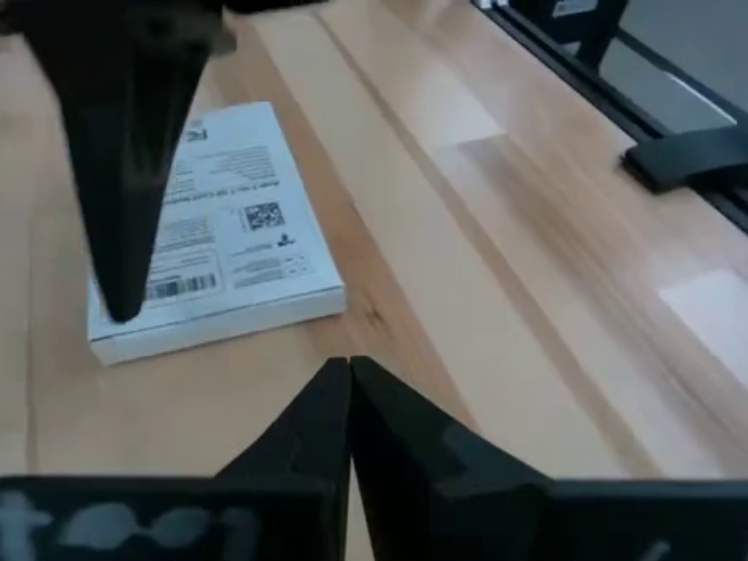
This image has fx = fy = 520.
remaining end effector advance to the white box @ (245,278) (inches)	3
